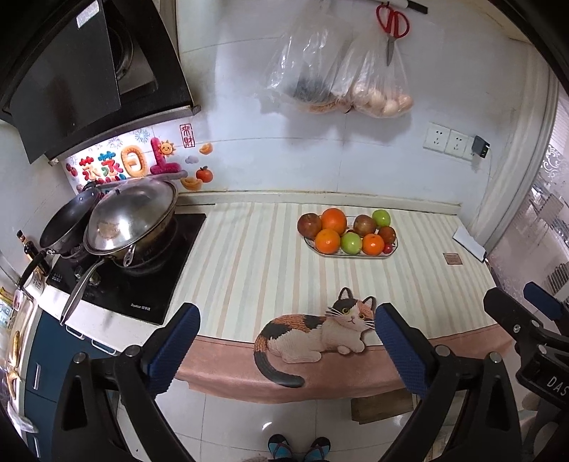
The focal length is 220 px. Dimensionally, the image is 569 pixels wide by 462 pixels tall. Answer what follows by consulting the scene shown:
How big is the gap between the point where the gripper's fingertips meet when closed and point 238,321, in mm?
367

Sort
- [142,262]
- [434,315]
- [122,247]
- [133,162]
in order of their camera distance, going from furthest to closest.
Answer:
[133,162]
[142,262]
[434,315]
[122,247]

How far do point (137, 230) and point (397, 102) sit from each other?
2.276 feet

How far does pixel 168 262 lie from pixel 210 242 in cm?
14.0

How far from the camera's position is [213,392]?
1.465ft

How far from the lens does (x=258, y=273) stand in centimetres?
54.2

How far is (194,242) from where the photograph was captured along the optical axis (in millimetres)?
619

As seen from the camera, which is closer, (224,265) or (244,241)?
(224,265)

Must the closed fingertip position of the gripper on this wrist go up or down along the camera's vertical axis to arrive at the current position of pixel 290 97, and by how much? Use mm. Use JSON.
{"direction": "up", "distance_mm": 337}

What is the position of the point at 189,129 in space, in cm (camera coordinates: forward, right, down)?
(55.2, -29.4, -34.1)

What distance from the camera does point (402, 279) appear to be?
1.692 ft

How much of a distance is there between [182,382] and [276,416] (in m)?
0.555

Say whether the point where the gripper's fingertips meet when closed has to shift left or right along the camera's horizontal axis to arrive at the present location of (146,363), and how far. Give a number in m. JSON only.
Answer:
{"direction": "left", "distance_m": 0.055}

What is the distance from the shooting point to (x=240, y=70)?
42.9cm

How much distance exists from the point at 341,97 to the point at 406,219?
48.8cm

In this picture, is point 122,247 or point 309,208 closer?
point 122,247

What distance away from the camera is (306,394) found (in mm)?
374

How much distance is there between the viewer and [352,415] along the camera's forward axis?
32.26 inches

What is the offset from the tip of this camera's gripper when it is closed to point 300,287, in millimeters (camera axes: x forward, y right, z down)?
(383, 36, 76)

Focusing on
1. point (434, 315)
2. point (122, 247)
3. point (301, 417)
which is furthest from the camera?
point (301, 417)

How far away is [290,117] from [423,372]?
61.4 centimetres

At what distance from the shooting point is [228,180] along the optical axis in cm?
69.8

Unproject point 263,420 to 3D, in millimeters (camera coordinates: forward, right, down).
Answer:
(836, -115, 917)

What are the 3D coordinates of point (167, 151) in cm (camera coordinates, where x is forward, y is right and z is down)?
(60.5, -39.3, -30.1)

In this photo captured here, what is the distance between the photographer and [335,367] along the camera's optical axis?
37.6 cm

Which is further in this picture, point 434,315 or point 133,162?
point 133,162

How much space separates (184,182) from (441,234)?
3.069ft
